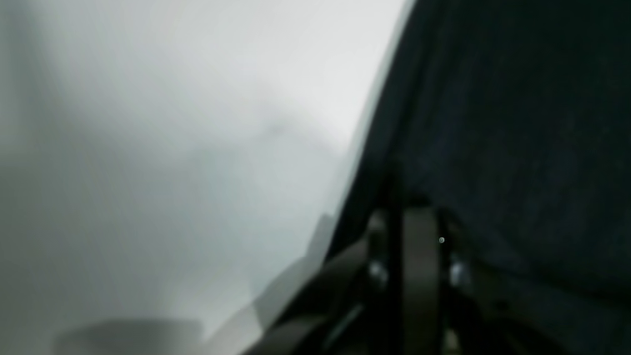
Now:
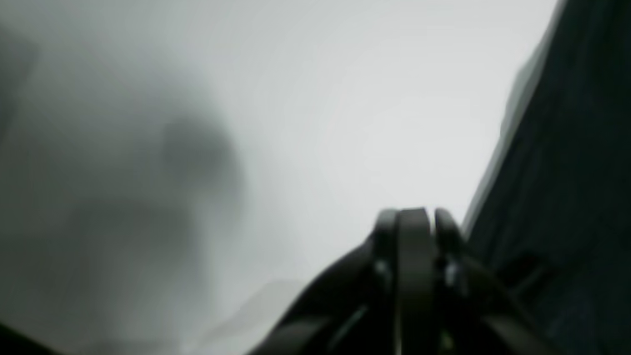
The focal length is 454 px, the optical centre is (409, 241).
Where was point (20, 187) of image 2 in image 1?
out of view
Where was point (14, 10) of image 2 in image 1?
out of view
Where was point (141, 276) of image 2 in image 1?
out of view
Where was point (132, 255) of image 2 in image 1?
out of view
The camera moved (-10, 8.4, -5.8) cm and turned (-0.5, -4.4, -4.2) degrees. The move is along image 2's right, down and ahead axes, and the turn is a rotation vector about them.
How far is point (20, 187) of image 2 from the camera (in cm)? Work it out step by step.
In image 1: out of view, so can't triangulate
Estimated depth ≈ 22.1 cm
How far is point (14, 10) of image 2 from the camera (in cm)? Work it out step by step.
In image 1: out of view, so can't triangulate
Estimated depth ≈ 23.3 cm
